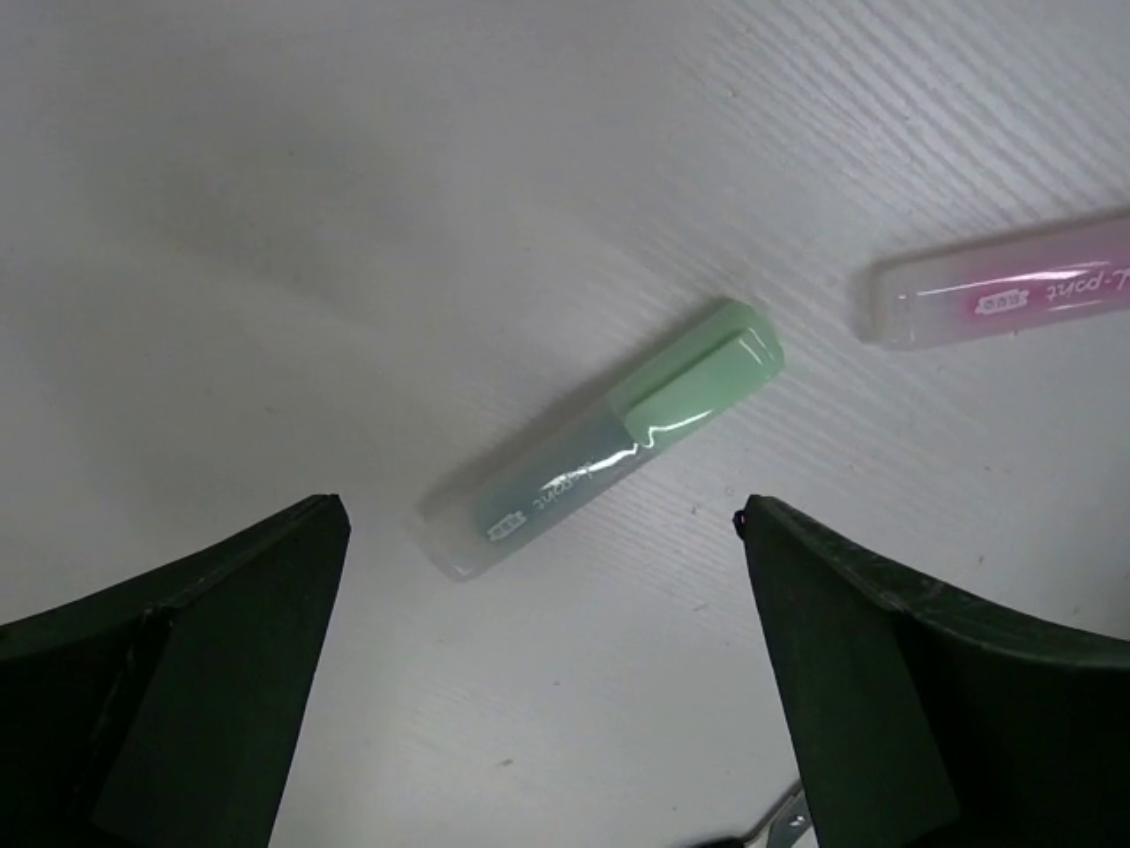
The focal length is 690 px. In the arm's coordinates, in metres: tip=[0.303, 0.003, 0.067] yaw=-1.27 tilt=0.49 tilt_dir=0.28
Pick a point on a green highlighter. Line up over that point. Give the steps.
Green highlighter: pixel (728, 354)
Spot straight below the gripper: (547, 415)
Offset right in the picture ≈ 0.047 m
Offset up in the picture ≈ 0.023 m
Picture right, in the arm's axes = (cos(yaw), sin(yaw)) = (cos(-1.27), sin(-1.27)) = (0.296, -0.955)
Picture up, in the arm's axes = (-sin(yaw), cos(yaw)) = (0.955, 0.296)
Move = offset right × picture right + offset up × picture up = 0.047 × (0.296, -0.955) + 0.023 × (0.955, 0.296) = (0.036, -0.038) m
New position = tip + move = (0.303, 0.003) + (0.036, -0.038) = (0.339, -0.035) m
Length of the move = √(0.036² + (-0.038)²) = 0.052 m
Lined up before the move (within 0.02 m)? 0.052 ≥ 0.02, so no
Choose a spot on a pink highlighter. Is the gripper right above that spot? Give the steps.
Pink highlighter: pixel (1030, 281)
Spot straight below the gripper: (547, 415)
Offset right in the picture ≈ 0.123 m
Offset up in the picture ≈ 0.041 m
Picture right, in the arm's axes = (cos(yaw), sin(yaw)) = (cos(-1.27), sin(-1.27)) = (0.296, -0.955)
Picture up, in the arm's axes = (-sin(yaw), cos(yaw)) = (0.955, 0.296)
Move = offset right × picture right + offset up × picture up = 0.123 × (0.296, -0.955) + 0.041 × (0.955, 0.296) = (0.076, -0.105) m
New position = tip + move = (0.303, 0.003) + (0.076, -0.105) = (0.379, -0.102) m
Length of the move = √(0.076² + (-0.105)²) = 0.130 m
Lined up (within 0.02 m)? 0.130 ≥ 0.02, so no
